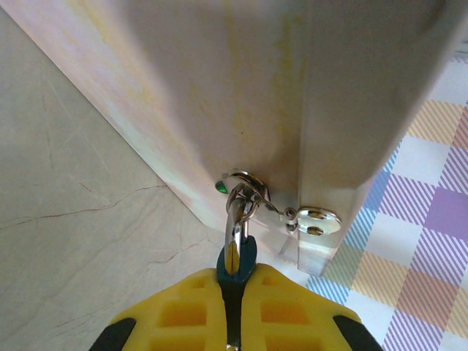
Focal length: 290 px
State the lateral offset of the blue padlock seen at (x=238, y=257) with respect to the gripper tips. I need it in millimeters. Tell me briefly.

About 2 millimetres to the right.

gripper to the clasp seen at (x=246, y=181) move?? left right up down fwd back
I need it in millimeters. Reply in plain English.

Should be 4 millimetres to the right, 36 millimetres up and 3 millimetres forward.

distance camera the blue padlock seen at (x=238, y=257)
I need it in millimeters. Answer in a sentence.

It's about 83 millimetres away.

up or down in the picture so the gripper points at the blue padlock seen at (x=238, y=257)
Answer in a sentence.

Nudge it up.

